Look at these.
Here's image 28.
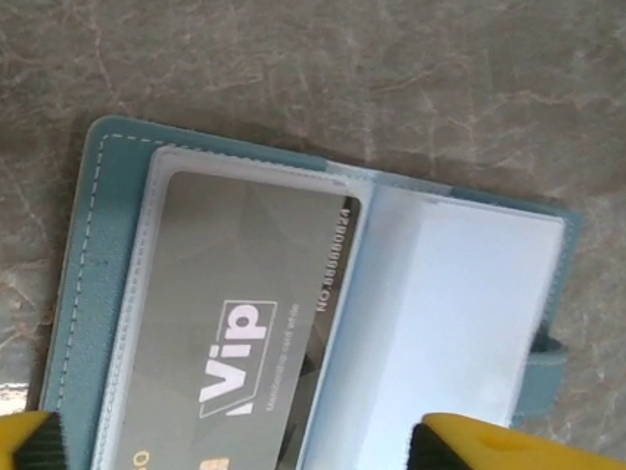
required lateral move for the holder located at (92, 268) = left
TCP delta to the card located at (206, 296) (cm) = left by 1 / up by 0 / forward by 4
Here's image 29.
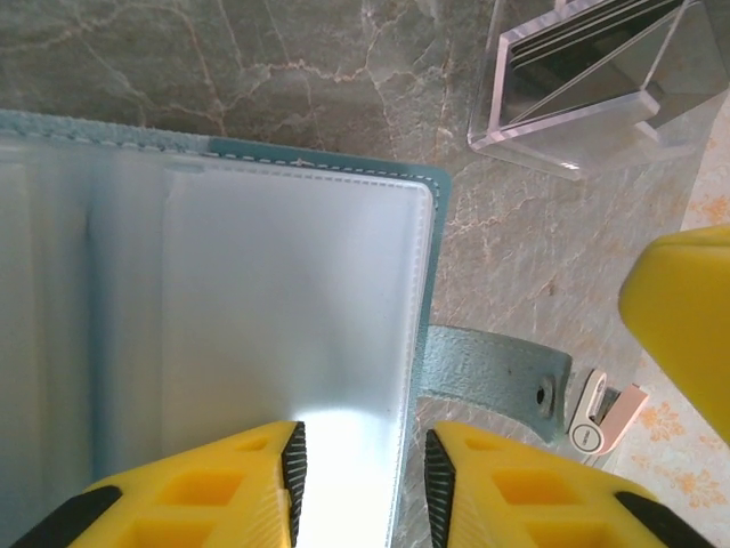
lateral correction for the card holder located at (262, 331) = left
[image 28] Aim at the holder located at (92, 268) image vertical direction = up
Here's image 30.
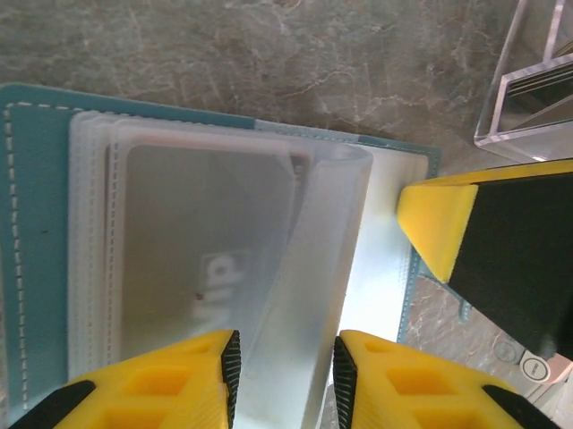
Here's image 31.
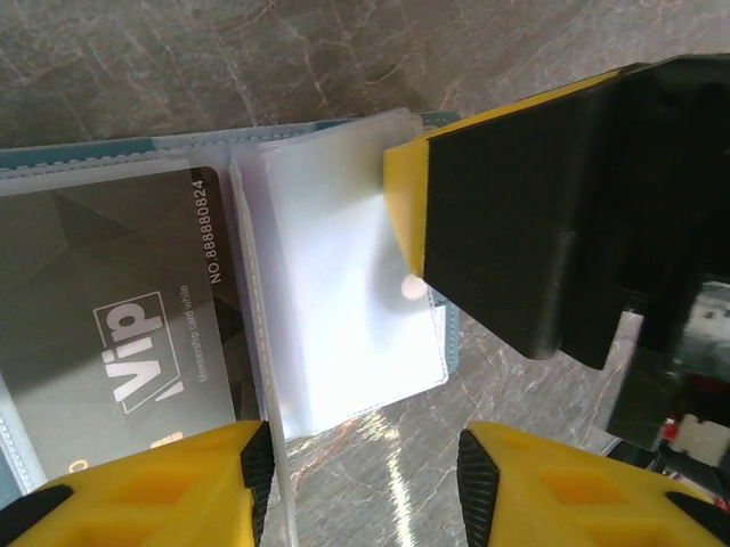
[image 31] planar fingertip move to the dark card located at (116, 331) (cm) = left by 6 / up by 1
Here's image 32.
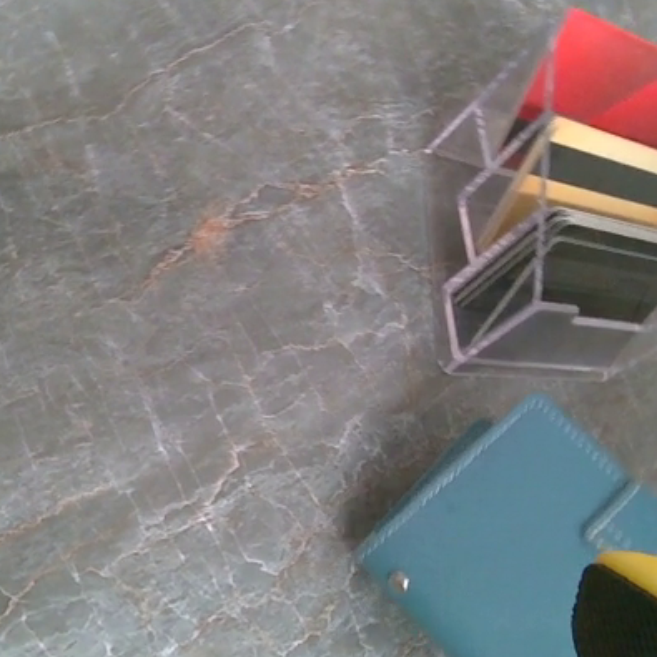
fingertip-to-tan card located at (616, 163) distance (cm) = 23
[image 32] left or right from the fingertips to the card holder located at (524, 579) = right
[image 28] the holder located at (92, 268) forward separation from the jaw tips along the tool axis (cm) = 3
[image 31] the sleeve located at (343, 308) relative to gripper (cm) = left by 1 / up by 0 / forward by 5
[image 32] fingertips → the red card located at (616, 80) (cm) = 24
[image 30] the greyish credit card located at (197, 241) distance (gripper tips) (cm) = 4
